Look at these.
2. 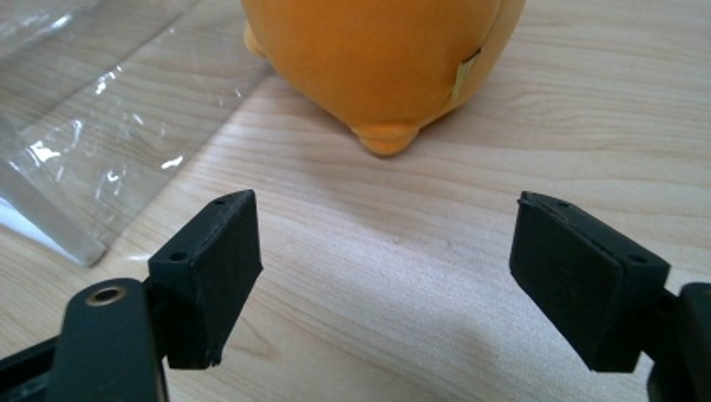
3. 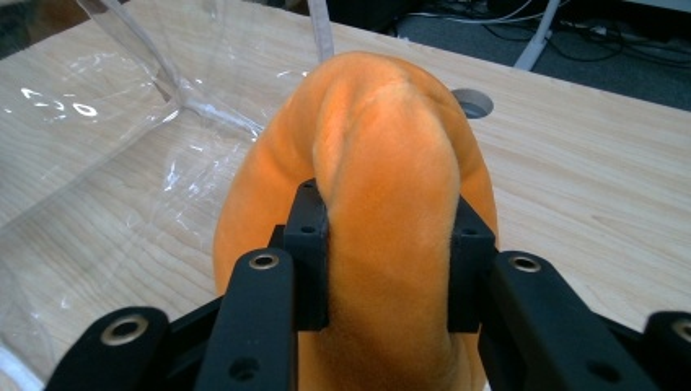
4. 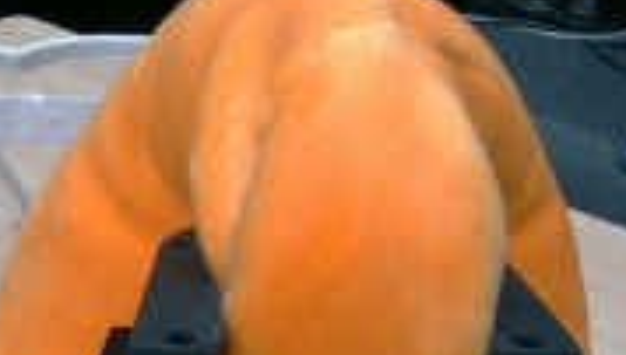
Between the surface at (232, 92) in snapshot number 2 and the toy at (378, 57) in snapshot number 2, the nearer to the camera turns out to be the toy at (378, 57) in snapshot number 2.
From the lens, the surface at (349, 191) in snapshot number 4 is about 7.3cm away.
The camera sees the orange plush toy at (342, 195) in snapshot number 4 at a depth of 7.3cm.
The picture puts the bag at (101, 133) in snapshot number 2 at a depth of 19.8cm.
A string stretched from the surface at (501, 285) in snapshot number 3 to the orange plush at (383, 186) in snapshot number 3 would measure 2.9cm.
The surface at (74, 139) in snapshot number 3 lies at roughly 34.9cm from the camera.
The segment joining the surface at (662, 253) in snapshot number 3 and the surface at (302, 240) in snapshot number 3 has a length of 28.7cm.
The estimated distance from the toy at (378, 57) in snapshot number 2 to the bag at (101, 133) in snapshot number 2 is 16.5cm.
